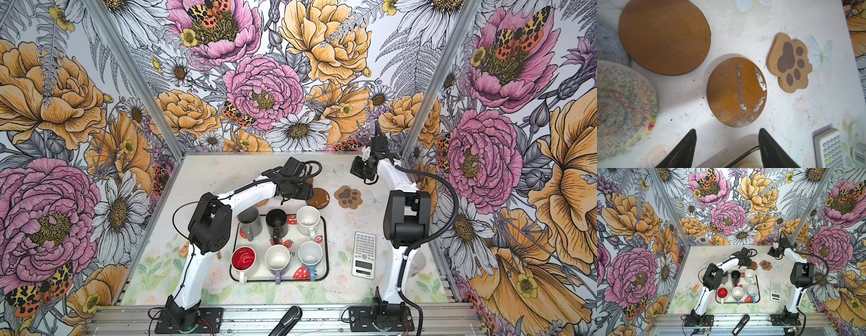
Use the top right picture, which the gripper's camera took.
> Before the grasp: does the scratched brown disc at pixel <736, 91> fit within a 200 millimetres grip aperture?
1. No 2. Yes
2. Yes
> Is the paw at pixel <789, 62> nearer to the camera than the scratched brown disc at pixel <736, 91>, or the other way round?
1. the scratched brown disc 2. the paw
1. the scratched brown disc
> If I'm looking through this camera, how far away is the plain brown disc at pixel <664, 36>?
1. 30 millimetres 2. 62 millimetres 3. 128 millimetres 4. 262 millimetres
3. 128 millimetres
